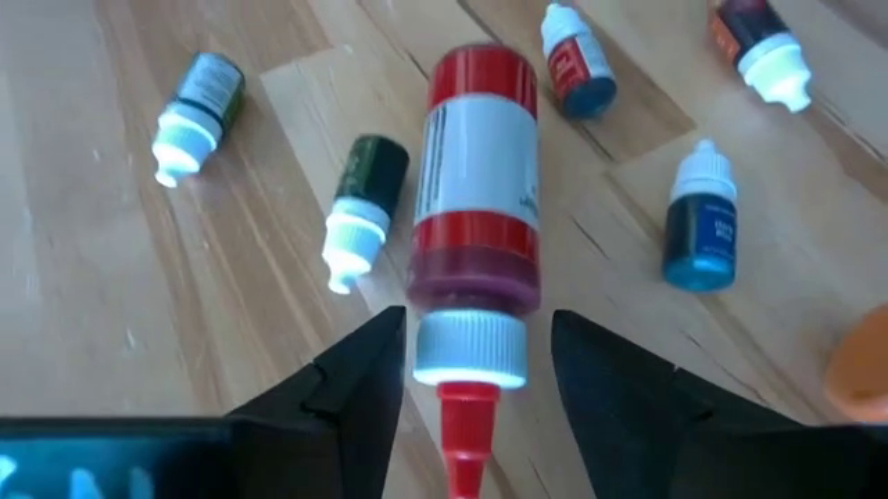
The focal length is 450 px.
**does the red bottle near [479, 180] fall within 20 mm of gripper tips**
no

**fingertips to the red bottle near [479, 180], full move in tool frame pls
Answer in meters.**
Move the gripper 0.003 m to the left, 0.036 m up and 0.007 m forward.

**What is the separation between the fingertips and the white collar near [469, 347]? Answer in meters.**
Around 0.020 m to the white collar near [469, 347].

